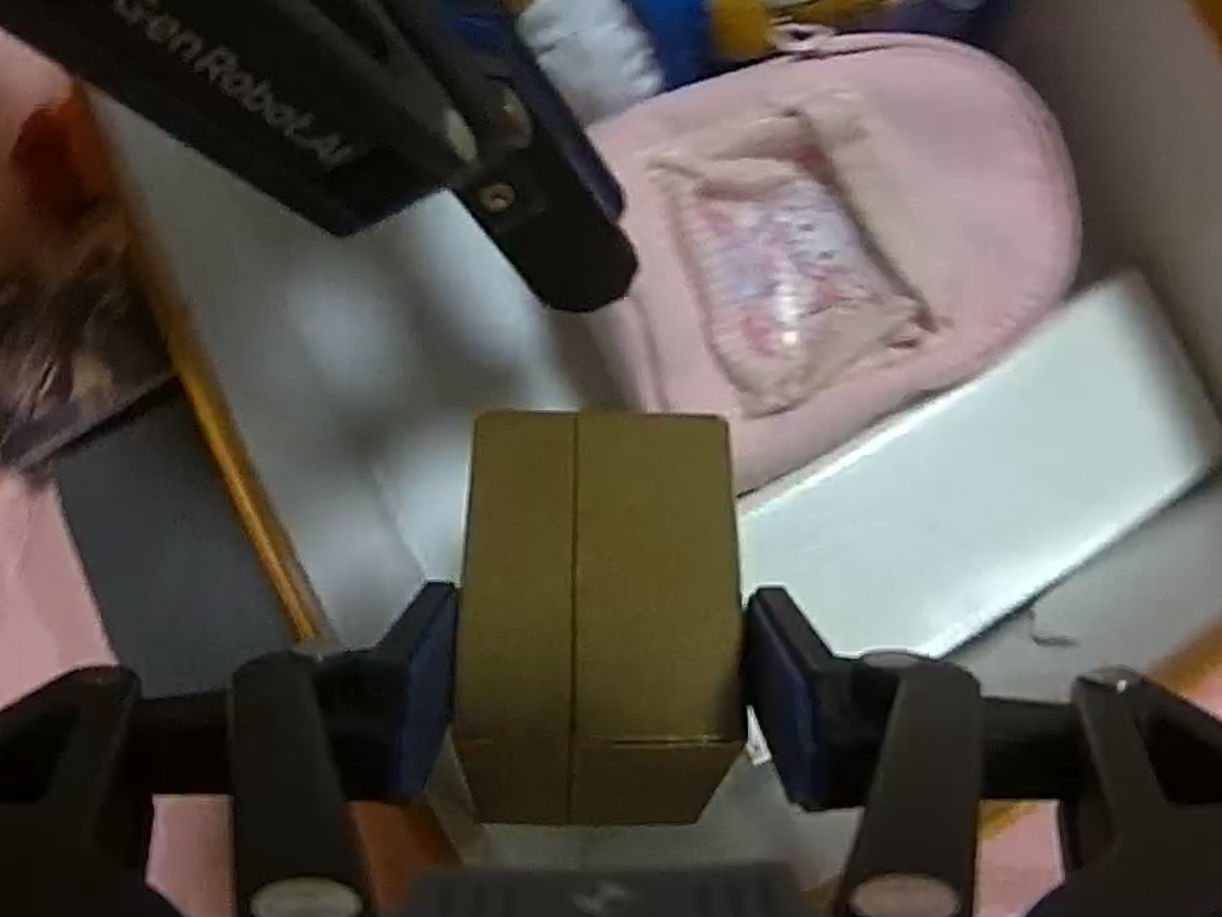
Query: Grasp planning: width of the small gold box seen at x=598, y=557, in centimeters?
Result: 3.5
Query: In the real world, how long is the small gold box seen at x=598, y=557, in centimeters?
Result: 5.7
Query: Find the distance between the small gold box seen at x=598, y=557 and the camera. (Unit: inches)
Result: 5.0
